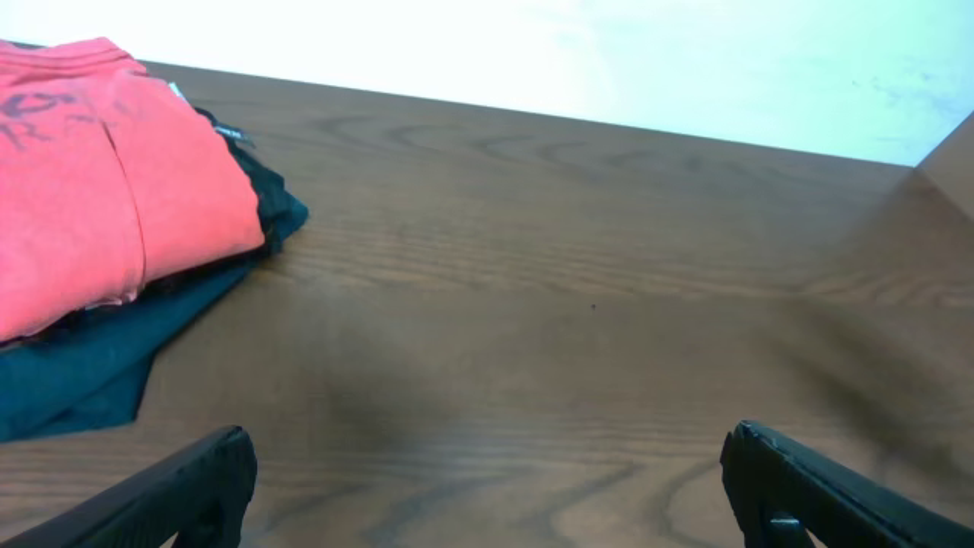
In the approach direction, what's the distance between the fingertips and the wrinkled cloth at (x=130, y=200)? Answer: Something like 20.5 centimetres.
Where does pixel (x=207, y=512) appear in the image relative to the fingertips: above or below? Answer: Pixel (x=207, y=512) appears below the fingertips in the image.
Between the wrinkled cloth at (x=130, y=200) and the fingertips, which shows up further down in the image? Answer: In the image, the fingertips appear further down.
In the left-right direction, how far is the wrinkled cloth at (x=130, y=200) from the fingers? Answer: 21.1 centimetres to the left, roughly.
